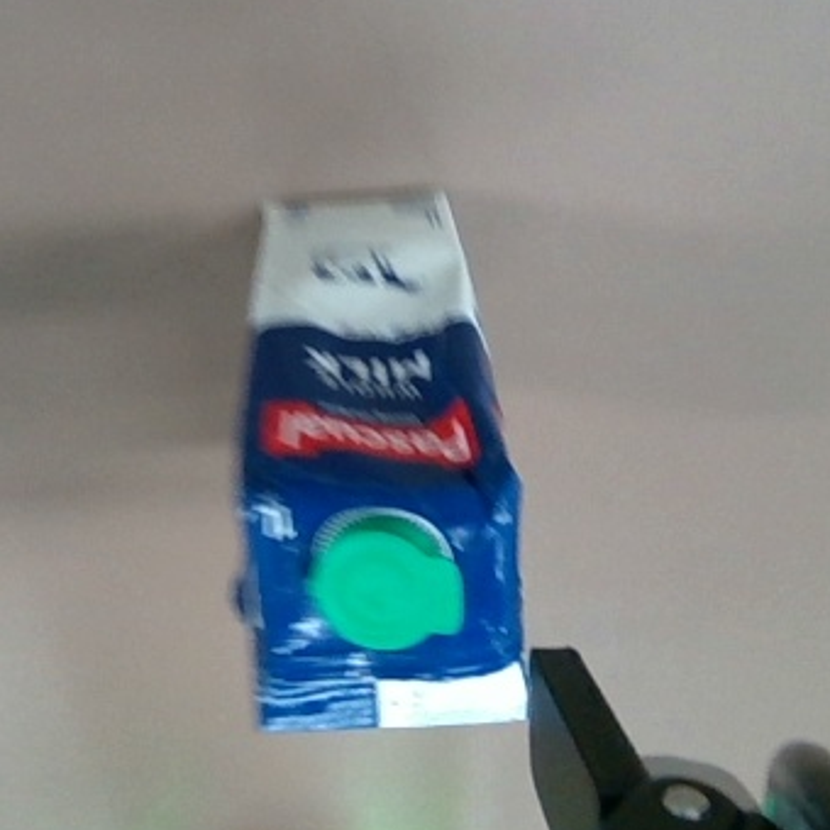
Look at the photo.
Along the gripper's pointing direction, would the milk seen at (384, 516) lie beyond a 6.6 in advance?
no
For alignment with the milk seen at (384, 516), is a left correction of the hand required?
no
